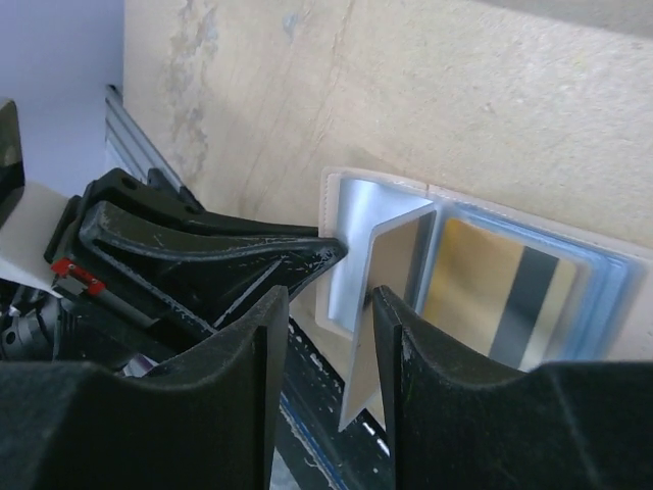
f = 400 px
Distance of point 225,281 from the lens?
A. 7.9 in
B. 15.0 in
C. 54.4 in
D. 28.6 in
A
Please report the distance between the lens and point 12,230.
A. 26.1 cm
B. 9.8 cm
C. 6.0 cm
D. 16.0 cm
D
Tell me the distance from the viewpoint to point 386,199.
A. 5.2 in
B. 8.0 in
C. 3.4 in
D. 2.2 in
B
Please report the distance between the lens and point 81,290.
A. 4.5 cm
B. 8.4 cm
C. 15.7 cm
C
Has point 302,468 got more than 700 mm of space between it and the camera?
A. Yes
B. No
B
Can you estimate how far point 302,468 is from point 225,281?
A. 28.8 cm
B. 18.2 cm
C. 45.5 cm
B
